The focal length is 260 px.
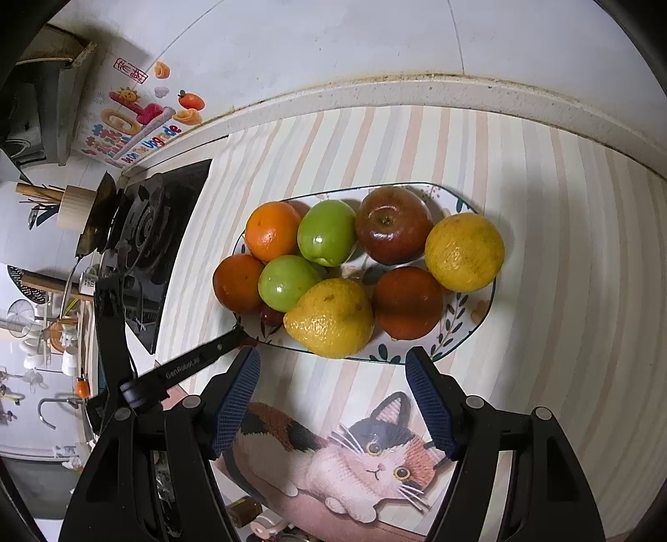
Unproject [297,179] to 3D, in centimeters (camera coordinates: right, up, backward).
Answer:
(-4.3, 13.4, -31.1)

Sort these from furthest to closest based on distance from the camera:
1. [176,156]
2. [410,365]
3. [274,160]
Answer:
[176,156] → [274,160] → [410,365]

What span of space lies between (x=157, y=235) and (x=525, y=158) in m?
0.616

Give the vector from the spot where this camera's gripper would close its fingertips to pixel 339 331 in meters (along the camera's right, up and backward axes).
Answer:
(0.004, 0.004, -0.046)

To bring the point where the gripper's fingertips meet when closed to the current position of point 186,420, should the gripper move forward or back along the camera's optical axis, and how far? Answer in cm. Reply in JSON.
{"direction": "back", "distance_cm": 6.5}

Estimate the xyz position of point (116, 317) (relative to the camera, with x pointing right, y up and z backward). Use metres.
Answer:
(-0.166, -0.026, -0.146)

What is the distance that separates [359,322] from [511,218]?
173 mm

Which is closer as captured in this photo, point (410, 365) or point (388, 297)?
point (410, 365)

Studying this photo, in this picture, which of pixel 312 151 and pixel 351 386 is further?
pixel 312 151

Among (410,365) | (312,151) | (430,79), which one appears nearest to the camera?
(410,365)

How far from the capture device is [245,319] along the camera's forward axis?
0.891 ft

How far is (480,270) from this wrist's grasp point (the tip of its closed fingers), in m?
0.104

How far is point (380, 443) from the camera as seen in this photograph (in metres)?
0.205

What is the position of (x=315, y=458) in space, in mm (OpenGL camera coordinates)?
(-17, -186, -229)

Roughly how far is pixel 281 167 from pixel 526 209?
0.306 metres

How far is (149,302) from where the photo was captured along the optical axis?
43.3 centimetres

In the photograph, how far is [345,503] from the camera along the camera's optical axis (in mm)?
202

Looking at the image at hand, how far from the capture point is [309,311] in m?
0.182

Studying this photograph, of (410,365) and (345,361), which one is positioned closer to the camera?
(410,365)

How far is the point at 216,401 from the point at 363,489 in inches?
8.66

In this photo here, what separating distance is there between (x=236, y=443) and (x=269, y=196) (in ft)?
1.098

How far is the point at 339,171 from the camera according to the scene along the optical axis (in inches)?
11.24

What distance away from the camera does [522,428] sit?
0.196 feet

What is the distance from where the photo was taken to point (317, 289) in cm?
18.8

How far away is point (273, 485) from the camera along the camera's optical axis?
0.241m

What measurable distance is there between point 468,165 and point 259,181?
0.276 meters

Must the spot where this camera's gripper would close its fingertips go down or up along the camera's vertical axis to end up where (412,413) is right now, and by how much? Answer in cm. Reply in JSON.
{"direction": "down", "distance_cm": 7.9}
